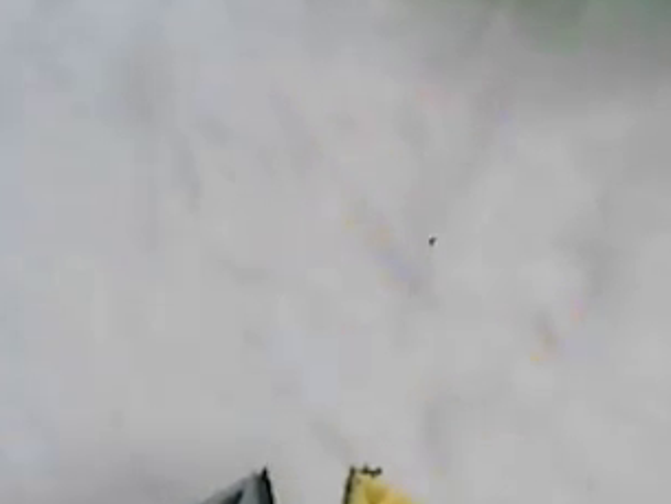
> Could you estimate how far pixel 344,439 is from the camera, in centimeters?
It's roughly 17.1 cm from the lens.
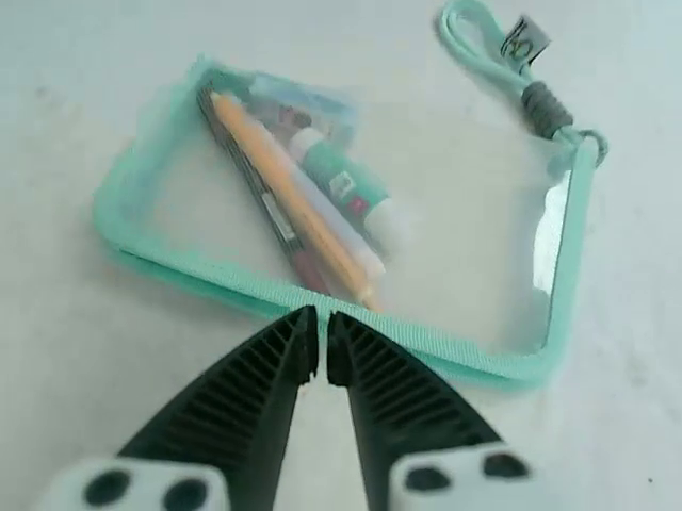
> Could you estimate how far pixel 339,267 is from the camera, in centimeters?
It's roughly 23.5 cm from the lens.
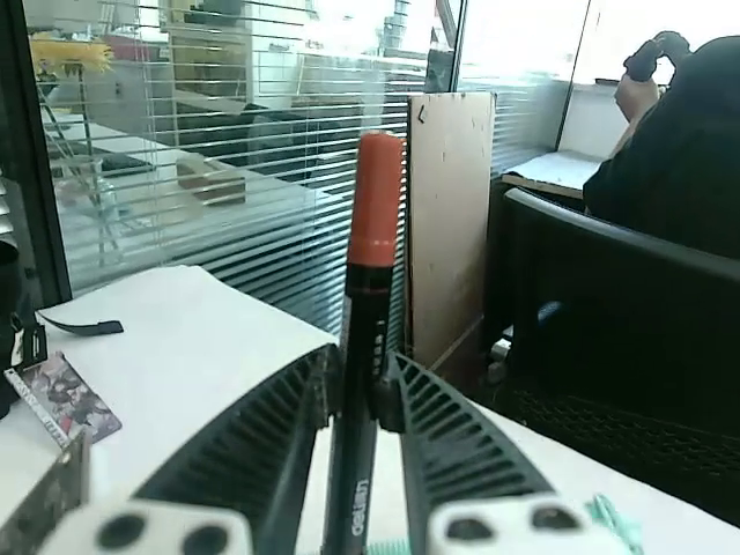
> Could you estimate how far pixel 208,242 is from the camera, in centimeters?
It's roughly 89.2 cm from the lens.
